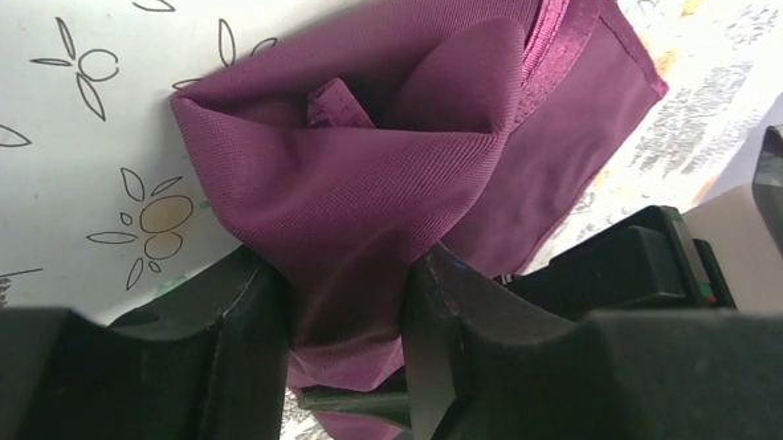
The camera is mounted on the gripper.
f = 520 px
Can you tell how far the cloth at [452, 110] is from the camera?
12.4 cm

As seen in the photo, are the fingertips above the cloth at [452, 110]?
no

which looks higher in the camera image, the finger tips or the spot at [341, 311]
the finger tips

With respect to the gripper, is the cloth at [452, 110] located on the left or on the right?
right

